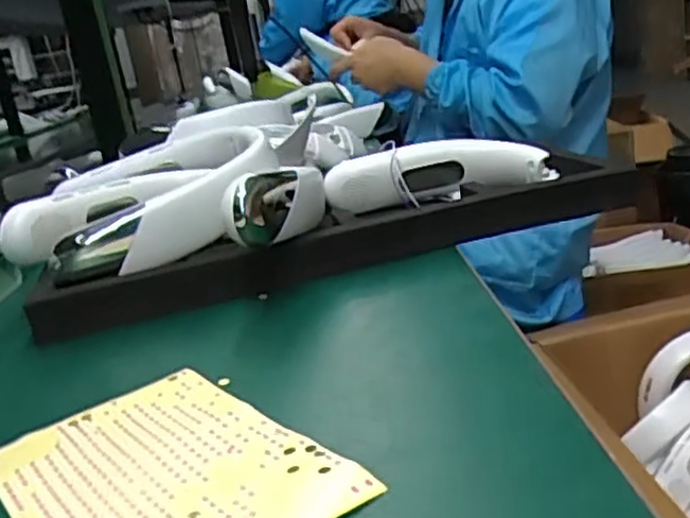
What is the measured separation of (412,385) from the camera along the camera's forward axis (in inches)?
14.33

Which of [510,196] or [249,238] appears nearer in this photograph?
[249,238]

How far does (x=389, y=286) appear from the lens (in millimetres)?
513

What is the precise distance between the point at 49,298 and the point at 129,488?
0.777 ft

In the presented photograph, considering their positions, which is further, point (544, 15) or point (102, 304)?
point (544, 15)

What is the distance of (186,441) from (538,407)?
166 millimetres

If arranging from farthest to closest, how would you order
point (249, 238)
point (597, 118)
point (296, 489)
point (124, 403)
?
1. point (597, 118)
2. point (249, 238)
3. point (124, 403)
4. point (296, 489)

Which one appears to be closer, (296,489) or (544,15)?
(296,489)

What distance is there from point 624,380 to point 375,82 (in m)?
0.630

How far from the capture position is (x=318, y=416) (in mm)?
362

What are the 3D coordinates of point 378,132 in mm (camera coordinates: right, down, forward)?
(59, -220, 1278)

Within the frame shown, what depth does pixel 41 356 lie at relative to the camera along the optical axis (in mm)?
530

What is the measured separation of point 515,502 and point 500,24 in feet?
3.081

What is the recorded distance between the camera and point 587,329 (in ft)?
3.621

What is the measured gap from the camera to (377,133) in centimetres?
127.1

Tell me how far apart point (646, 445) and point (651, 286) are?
0.862 m

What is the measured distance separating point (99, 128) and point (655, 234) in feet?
4.869

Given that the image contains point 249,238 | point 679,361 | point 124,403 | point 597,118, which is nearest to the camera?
point 124,403

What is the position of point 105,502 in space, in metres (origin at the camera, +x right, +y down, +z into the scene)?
(-0.103, 0.104, 0.324)

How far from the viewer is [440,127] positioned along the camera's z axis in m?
1.150

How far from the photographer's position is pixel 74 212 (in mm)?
625

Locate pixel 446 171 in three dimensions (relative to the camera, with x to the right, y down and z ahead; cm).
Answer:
(9.1, -7.8, 65.9)

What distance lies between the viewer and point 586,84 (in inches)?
44.42
